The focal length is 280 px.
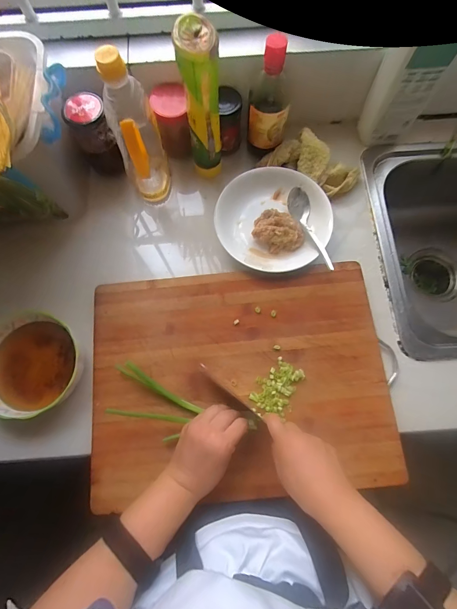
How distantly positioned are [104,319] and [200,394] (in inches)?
7.84

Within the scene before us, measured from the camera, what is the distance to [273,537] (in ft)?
1.010

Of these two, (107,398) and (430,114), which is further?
(430,114)

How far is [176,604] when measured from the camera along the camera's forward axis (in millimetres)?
199

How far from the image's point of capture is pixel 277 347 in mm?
453

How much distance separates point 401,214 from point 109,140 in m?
0.683

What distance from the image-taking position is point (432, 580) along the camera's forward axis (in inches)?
9.51

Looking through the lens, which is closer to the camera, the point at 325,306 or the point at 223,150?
the point at 325,306

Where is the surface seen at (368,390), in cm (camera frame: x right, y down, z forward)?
(21.4, 13.2, 42.8)

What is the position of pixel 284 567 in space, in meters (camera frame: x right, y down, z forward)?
(0.057, 0.269, 0.280)

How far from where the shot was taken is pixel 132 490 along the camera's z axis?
395 mm

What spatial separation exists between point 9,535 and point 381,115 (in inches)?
39.90

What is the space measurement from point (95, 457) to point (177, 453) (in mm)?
145

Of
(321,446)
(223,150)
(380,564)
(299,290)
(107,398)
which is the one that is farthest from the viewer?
(223,150)

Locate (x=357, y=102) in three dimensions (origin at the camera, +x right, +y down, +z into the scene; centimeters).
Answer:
(24.9, -38.6, 56.4)

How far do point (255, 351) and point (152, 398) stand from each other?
0.177 m

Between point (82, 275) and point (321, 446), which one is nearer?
point (321, 446)

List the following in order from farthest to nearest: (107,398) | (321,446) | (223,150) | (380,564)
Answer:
(223,150), (107,398), (321,446), (380,564)

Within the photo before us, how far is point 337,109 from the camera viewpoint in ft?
1.924

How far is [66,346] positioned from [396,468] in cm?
53.3

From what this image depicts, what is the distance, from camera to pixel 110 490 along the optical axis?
39.5 centimetres

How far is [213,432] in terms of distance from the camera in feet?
1.133

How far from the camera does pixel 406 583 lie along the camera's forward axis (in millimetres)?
241
